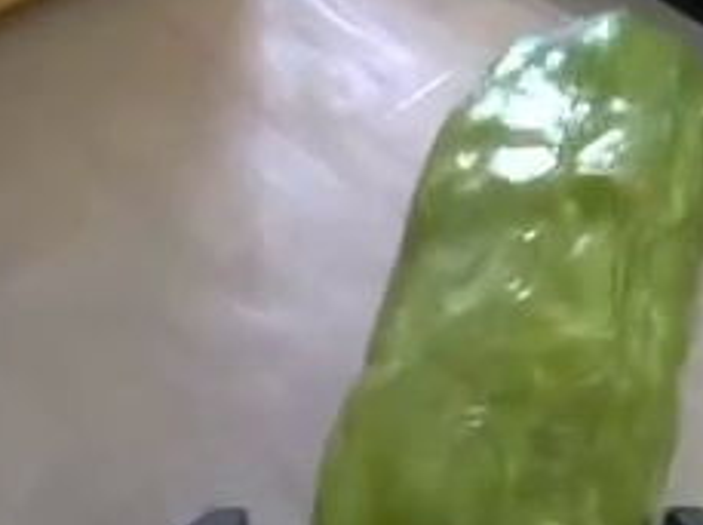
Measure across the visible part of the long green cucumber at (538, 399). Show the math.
True size ≈ 3.9 cm
Opposite edges: (363, 370), (678, 423)
Apparent size = sqrt((678 - 363)^2 + (423 - 370)^2) = 319 px
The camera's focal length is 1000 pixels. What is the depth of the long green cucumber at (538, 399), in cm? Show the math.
Depth = focal length * true size / apparent size = 1000 * 3.9 / 319 = 12.2 cm
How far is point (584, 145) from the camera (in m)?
0.131
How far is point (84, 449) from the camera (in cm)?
15.6
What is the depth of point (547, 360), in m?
0.113
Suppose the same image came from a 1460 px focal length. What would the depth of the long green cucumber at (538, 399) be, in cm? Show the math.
Depth = focal length * true size / apparent size = 1460 * 3.9 / 319 = 17.8 cm
